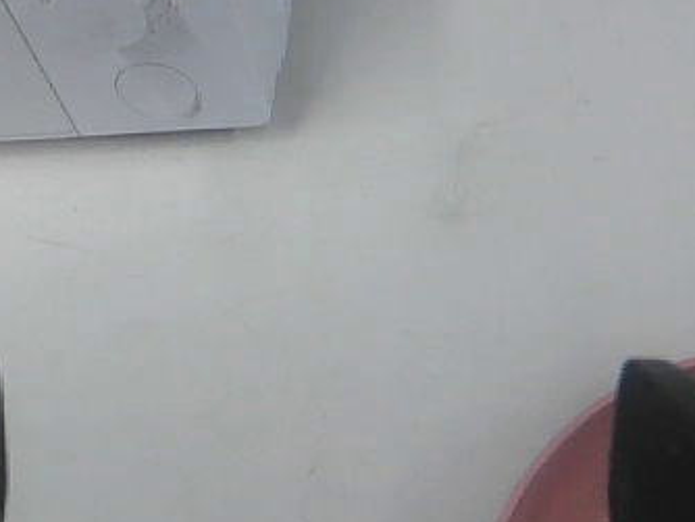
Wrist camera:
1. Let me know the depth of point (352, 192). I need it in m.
0.457 m
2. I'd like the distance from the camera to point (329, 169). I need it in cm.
46.6 cm
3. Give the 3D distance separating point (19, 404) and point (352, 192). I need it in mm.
164 mm
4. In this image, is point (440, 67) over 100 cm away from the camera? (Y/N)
N
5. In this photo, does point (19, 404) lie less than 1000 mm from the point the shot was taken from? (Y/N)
Y
